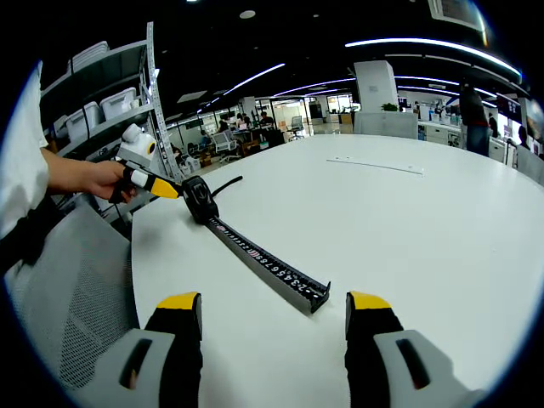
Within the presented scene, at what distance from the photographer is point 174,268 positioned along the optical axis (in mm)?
225

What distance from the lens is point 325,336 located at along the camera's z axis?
0.116m

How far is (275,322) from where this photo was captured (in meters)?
0.137

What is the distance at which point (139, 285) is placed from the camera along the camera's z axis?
19.7cm

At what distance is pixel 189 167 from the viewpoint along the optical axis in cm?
445.8

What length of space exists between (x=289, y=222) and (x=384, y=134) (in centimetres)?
100.9

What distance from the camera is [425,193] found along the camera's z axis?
10.13 inches

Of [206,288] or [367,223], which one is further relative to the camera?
[367,223]

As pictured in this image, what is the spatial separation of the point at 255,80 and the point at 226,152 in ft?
8.482

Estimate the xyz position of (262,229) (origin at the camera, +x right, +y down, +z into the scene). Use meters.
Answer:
(-0.020, 0.029, 0.271)

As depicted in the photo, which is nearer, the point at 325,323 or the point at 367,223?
the point at 325,323

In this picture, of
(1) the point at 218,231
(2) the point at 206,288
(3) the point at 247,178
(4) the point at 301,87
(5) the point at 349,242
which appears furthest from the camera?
(4) the point at 301,87

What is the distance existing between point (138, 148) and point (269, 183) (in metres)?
0.320

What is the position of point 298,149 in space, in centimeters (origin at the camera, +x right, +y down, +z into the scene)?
(10.7, -27.9, 77.9)

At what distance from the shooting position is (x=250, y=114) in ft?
17.466

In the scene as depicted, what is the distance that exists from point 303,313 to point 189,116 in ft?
21.362

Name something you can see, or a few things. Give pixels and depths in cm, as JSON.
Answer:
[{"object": "case", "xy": [197, 198], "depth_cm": 30.7}]

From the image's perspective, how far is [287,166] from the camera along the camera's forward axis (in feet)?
1.820
